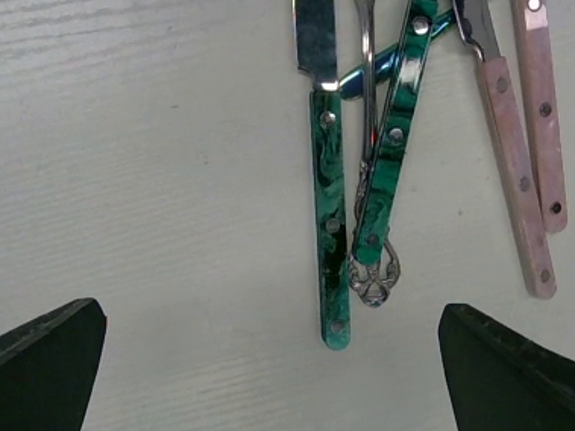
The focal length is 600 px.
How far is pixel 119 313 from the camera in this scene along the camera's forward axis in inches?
10.08

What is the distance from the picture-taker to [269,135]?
25.7 centimetres

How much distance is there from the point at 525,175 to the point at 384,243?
7.2 cm

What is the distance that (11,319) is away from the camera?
0.818 ft

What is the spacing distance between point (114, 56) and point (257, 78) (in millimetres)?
59

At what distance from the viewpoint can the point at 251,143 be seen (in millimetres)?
257

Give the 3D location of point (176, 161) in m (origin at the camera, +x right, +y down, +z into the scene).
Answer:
(-0.047, -0.023, 0.253)

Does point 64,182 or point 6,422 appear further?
point 64,182

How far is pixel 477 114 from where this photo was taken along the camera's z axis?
271 millimetres

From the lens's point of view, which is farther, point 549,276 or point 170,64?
point 549,276

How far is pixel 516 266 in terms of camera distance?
283 millimetres

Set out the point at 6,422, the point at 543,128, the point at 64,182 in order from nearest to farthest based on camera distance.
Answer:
the point at 6,422, the point at 64,182, the point at 543,128

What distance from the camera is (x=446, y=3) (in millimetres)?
261

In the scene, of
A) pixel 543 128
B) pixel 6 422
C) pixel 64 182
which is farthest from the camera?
pixel 543 128

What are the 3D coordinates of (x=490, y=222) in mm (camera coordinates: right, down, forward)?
(96, 3, 278)

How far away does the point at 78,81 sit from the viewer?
243 millimetres

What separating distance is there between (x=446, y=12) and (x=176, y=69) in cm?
11.8

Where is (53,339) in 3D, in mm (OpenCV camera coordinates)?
(-48, 25, 120)

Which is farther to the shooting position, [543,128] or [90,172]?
[543,128]

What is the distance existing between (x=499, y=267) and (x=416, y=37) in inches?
4.50

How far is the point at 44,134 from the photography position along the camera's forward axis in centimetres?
24.3

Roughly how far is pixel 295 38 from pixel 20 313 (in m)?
0.164
